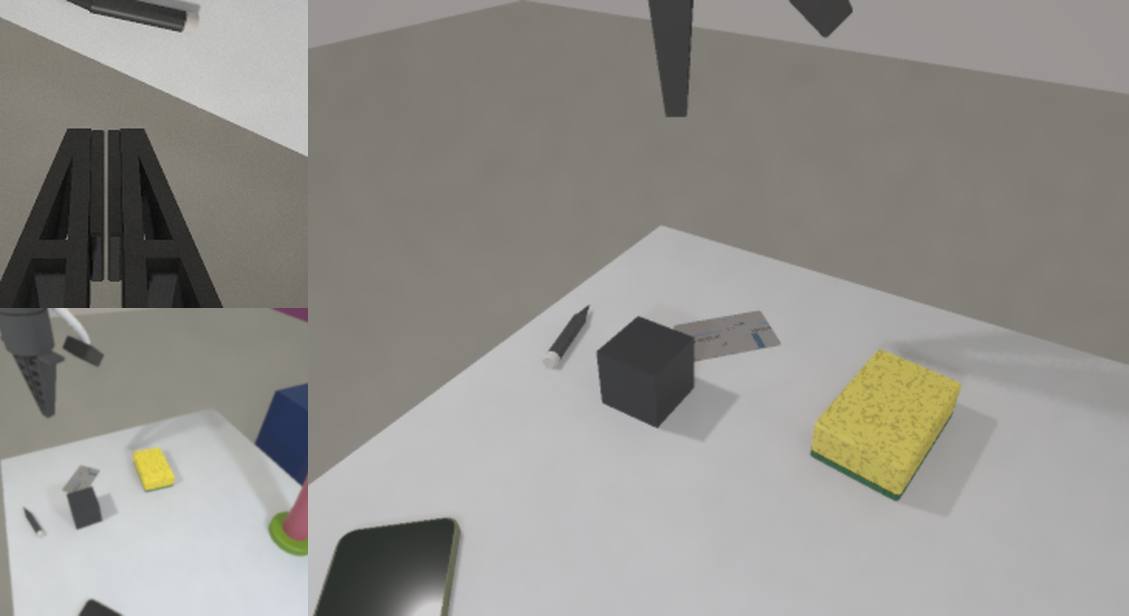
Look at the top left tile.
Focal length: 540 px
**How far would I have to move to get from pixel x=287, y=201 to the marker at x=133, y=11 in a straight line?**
Just about 165 centimeters.

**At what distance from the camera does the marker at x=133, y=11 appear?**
Close to 31 centimeters.

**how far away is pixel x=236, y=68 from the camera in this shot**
Close to 35 centimeters.

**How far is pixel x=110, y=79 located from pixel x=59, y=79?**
The distance is about 14 centimeters.

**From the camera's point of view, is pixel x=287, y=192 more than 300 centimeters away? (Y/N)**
N

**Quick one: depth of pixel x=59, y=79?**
147 centimeters, roughly.

